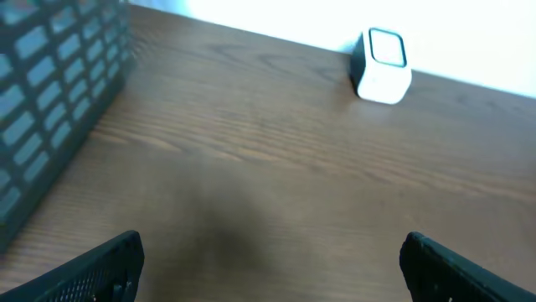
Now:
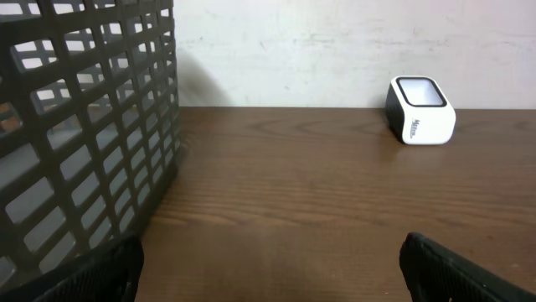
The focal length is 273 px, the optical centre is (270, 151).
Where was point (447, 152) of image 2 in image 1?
[393, 112]
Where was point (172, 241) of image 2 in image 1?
[112, 160]
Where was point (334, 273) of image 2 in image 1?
[265, 208]
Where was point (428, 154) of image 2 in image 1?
[376, 111]
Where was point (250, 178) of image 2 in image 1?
[202, 106]
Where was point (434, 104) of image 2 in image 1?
[395, 63]
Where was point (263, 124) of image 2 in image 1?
[225, 47]
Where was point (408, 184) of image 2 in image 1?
[350, 137]
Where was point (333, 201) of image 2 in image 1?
[279, 143]
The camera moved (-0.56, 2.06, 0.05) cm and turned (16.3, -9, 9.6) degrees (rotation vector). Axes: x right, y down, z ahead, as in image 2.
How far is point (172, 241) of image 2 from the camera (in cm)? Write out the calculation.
In image 1: (112, 160)
Lens distortion: small
Without the rotation = (112, 160) rotated by (-16.3, 9, -9.6) degrees = (167, 260)
Shift in y = 260 − 241 = 19 px
Pixels from centre = 260 − 151 = 109 px
Depth = (focal length × move down − pixels from centre × move ahead) ÷ shift = (273 × 2.06 − 109 × 0.05) ÷ 19 = (562.38 − 5.45) ÷ 19 = 556.93 ÷ 19 = 29.3 cm
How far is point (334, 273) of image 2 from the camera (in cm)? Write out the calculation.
In image 1: (265, 208)
Lens distortion: small
Without the rotation = (265, 208) rotated by (-16.3, 9, -9.6) degrees = (328, 294)
Shift in y = 294 − 273 = 21 px
Pixels from centre = 294 − 151 = 143 px
Depth = (focal length × move down − pixels from centre × move ahead) ÷ shift = (273 × 2.06 − 143 × 0.05) ÷ 21 = (562.38 − 7.15) ÷ 21 = 555.23 ÷ 21 = 26.4 cm
